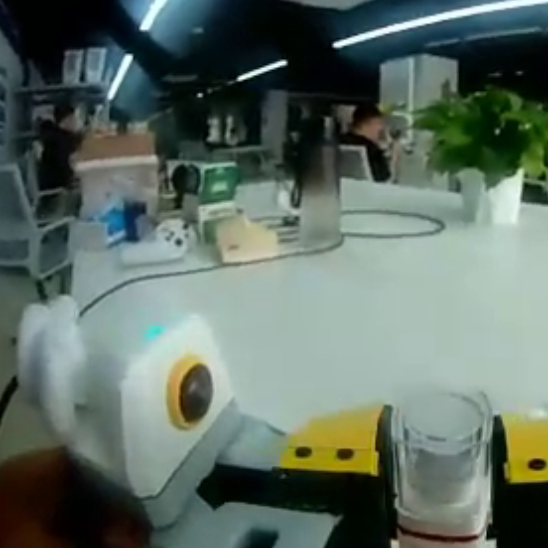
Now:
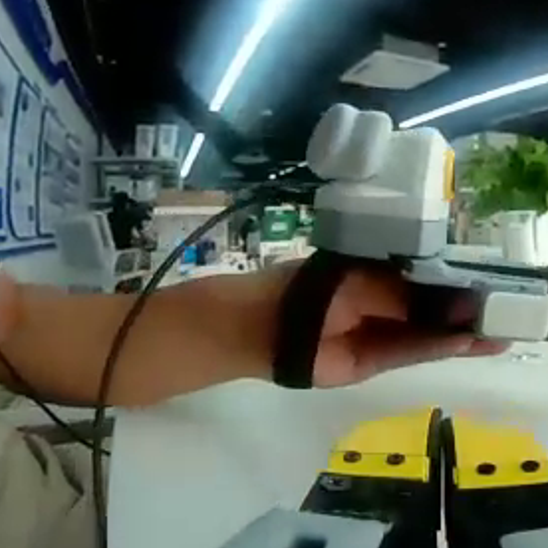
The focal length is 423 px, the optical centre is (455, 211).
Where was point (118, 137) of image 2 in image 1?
[44, 64]
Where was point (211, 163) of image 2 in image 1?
[138, 84]
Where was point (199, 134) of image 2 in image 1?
[128, 55]
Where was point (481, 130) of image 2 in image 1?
[416, 52]
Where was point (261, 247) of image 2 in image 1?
[200, 211]
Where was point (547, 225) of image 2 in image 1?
[513, 186]
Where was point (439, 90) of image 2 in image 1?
[378, 12]
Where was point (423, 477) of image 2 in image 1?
on the gripper
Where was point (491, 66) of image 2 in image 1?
out of view
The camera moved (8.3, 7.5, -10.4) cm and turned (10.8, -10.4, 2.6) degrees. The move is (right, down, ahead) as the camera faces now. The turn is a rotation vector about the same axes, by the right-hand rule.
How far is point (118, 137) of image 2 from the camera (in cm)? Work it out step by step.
In image 1: (44, 64)
Lens distortion: too large to triangulate
Depth ≈ 392.9 cm
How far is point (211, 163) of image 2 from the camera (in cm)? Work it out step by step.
In image 1: (138, 84)
Lens distortion: too large to triangulate
Depth ≈ 530.0 cm
